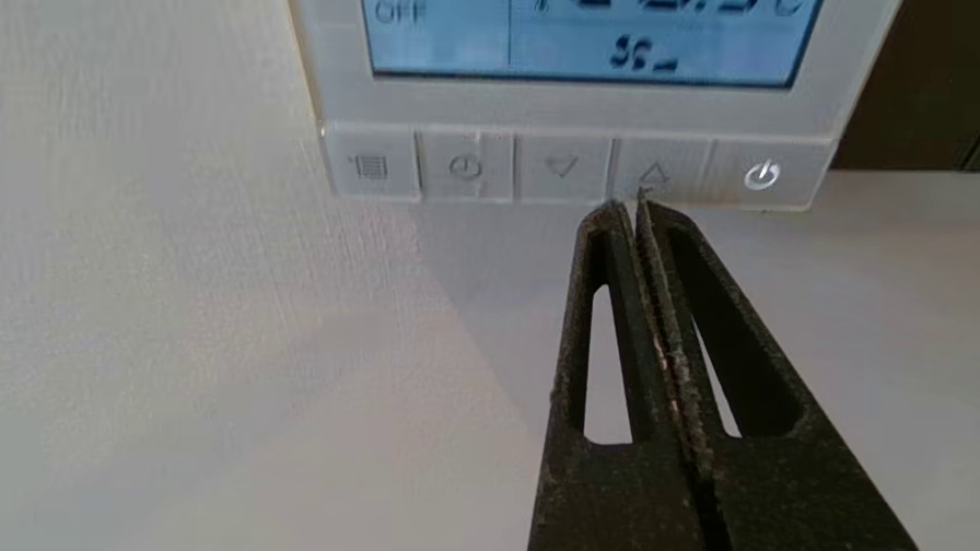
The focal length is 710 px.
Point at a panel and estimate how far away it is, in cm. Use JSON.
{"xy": [301, 23], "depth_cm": 9.8}
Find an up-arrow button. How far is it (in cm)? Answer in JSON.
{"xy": [660, 174], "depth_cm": 11.6}
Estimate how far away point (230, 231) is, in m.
0.152
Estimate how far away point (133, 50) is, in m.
0.121
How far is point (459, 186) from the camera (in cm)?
11.7
